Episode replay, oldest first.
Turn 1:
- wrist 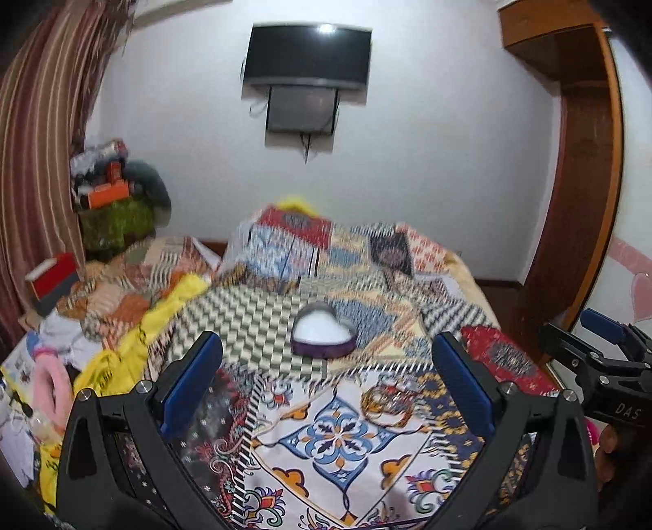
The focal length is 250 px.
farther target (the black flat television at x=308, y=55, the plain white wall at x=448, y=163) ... the plain white wall
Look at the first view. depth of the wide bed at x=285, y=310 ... 0.418m
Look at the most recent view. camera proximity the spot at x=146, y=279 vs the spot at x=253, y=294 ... the spot at x=253, y=294
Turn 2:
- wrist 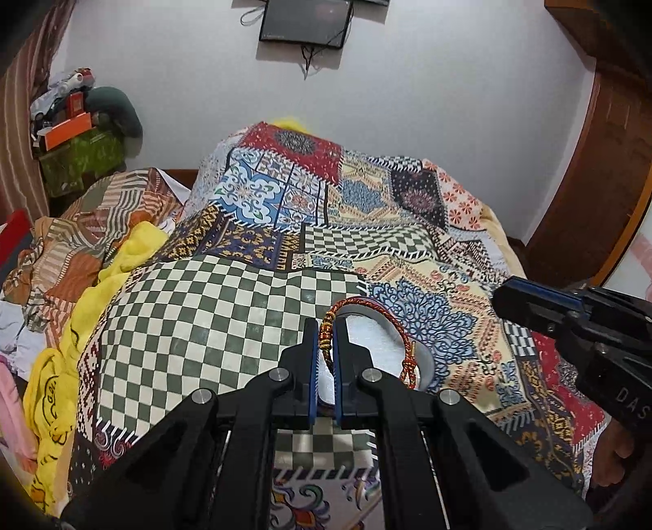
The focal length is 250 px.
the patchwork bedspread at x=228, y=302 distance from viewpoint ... 0.203m
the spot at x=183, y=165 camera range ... 1.231m
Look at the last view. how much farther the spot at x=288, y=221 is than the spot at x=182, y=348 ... 0.234m
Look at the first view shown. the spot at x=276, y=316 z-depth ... 0.406m
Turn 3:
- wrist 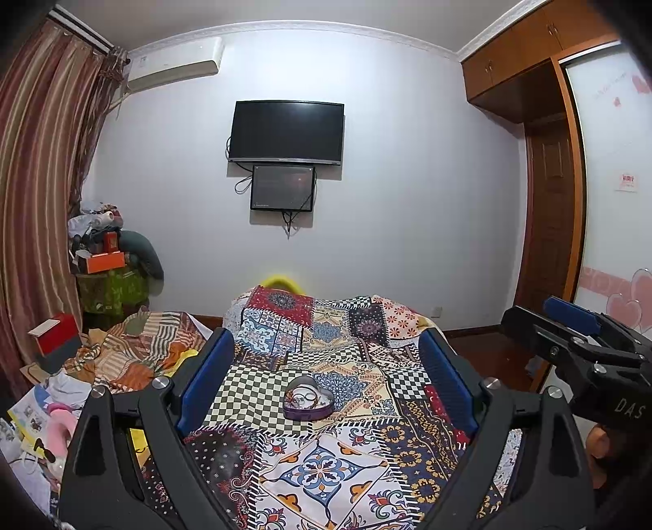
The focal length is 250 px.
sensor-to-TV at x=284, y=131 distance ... 1.421m
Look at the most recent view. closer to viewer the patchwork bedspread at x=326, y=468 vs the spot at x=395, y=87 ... the patchwork bedspread at x=326, y=468
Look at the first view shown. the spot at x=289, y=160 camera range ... 1.425m
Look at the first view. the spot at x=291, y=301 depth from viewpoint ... 0.442m
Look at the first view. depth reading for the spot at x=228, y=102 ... 1.232m
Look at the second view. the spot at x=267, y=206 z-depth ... 0.406m
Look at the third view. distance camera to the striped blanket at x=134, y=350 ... 0.765m
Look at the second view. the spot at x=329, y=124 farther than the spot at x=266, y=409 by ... 1.113m
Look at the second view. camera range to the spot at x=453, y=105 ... 1.078m
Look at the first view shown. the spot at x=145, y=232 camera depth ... 1.362m
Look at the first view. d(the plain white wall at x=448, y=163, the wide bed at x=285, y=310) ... 1.547m
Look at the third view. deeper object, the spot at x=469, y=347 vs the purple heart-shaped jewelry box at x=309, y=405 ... the spot at x=469, y=347
